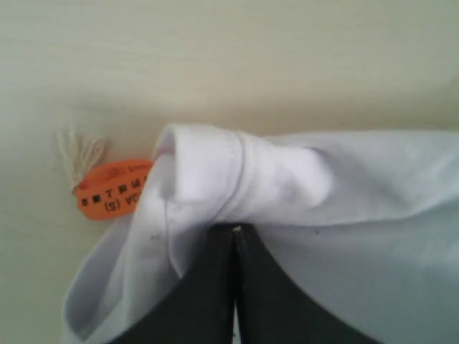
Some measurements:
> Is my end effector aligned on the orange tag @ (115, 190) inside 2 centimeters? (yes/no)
No.
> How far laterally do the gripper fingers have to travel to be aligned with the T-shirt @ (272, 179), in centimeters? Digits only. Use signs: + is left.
-1.2
